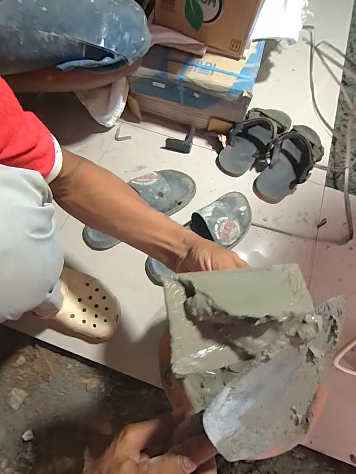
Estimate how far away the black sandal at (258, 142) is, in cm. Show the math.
Opposite edges: (278, 110), (224, 173)
Physical size: about 23.1 cm
Size in pixels = sqrt((278 - 224)^2 + (173 - 110)^2) = 83 px
Focal length: about 250 px
Distance = focal length * physical size / size in pixels = 250 * 23.1 / 83 = 69.6 cm
